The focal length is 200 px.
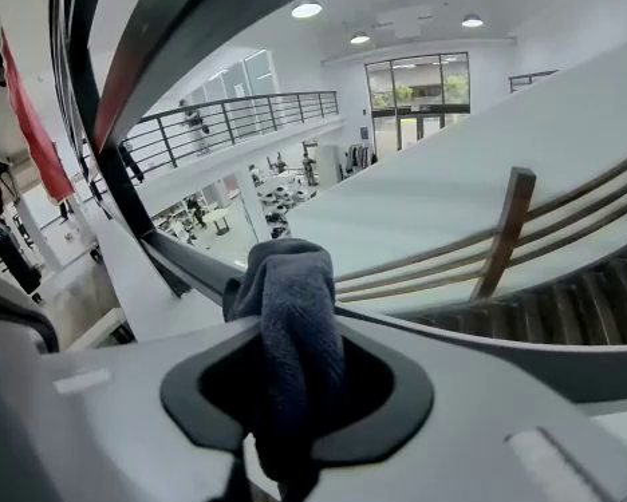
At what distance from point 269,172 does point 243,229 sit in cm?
405.9

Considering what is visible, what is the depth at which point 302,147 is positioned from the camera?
8.08 metres

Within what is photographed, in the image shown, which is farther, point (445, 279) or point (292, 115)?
point (292, 115)

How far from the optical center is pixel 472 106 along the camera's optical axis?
4417mm

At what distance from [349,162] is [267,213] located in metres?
4.41

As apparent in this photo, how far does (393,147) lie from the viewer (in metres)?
6.58

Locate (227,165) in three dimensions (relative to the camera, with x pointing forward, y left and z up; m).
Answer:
(3.052, 1.471, 1.425)

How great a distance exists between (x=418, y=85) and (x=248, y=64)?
17.405 feet

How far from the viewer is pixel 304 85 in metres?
4.74

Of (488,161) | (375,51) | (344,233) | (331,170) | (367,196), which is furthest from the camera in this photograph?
(331,170)

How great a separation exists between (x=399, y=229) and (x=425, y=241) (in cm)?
23.7

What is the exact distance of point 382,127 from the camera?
6272mm

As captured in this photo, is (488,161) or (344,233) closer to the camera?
(488,161)

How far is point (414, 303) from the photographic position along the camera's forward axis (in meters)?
2.06

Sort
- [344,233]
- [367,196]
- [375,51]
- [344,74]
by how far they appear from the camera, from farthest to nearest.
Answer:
1. [344,74]
2. [375,51]
3. [344,233]
4. [367,196]

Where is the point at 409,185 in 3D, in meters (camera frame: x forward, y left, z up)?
(1.392, -0.724, 0.473)

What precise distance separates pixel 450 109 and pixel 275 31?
5.70m

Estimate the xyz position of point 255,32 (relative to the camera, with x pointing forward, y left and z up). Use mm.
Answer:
(2641, 1185, 4456)

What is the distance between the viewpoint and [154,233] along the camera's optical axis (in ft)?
0.91

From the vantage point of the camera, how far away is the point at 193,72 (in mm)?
4319

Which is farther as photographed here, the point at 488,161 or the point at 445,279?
the point at 445,279

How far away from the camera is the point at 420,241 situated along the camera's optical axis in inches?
64.01

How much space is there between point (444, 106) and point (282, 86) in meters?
5.17
